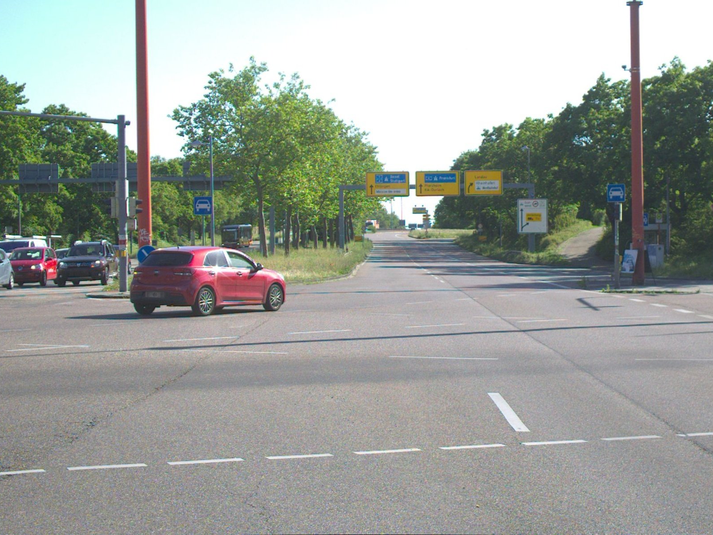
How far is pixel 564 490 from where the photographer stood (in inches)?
384

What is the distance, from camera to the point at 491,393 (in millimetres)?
15719

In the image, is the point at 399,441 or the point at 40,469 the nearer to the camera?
the point at 40,469

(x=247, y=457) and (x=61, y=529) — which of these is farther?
(x=247, y=457)

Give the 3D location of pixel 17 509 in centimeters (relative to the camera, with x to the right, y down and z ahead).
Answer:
(-201, 142, 905)

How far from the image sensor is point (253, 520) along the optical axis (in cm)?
873

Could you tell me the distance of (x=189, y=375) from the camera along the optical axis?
1771 cm

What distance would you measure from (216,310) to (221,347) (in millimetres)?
11371

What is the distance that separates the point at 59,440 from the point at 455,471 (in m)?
3.37

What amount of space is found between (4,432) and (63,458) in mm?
1597

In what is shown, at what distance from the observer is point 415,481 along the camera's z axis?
33.1ft

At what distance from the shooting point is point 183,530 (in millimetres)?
8385

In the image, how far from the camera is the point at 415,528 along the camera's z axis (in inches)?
332

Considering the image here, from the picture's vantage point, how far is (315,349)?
21.4m

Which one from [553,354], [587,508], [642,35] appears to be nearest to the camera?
[587,508]

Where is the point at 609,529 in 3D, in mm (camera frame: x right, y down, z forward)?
(1398, 1437, 8438)

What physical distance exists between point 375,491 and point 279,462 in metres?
1.46

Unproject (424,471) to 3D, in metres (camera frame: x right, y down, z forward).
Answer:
(0.47, 1.40, 10.52)

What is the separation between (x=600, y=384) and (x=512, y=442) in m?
4.93

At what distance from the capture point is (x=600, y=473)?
1046 cm

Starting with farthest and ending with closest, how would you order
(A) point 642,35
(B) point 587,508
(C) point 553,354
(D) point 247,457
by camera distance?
(A) point 642,35, (C) point 553,354, (D) point 247,457, (B) point 587,508

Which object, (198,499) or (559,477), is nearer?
(198,499)

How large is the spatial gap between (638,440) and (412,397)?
3.53 m
